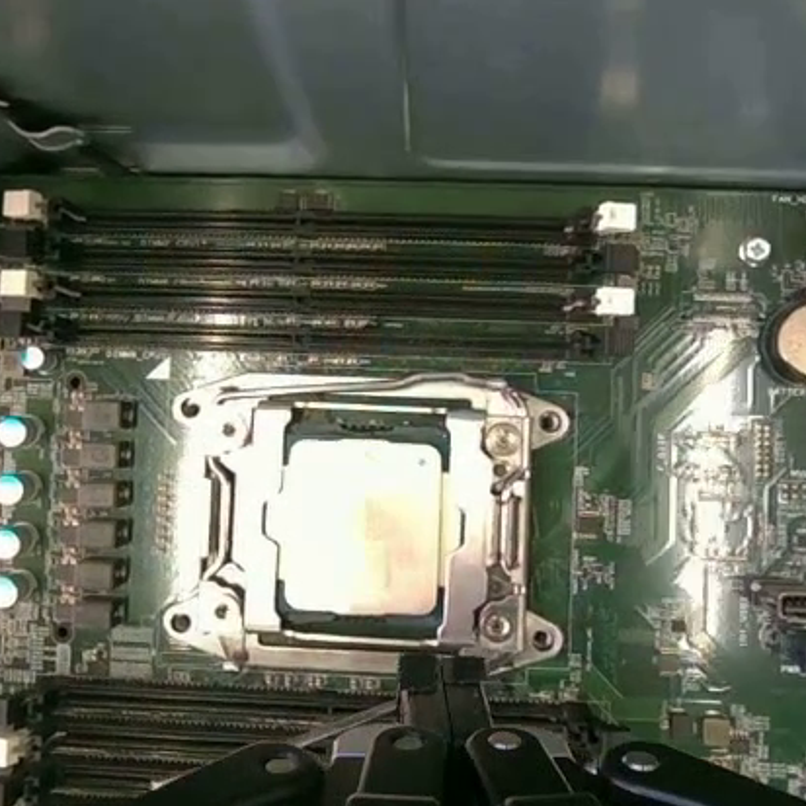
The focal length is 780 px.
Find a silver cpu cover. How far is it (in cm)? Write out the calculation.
Pixel: (354, 525)
Opposite edges: (178, 515), (527, 528)
Apparent span = √((527 - 178)² + (528 - 515)²) = 349 px
Physical span ≈ 9.0 cm
Distance from the camera = focal length × physical span / apparent span = 780 × 9.0 / 349 = 20.1 cm
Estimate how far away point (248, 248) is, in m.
0.205
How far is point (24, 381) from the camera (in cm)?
20.7
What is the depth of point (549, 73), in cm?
14.8
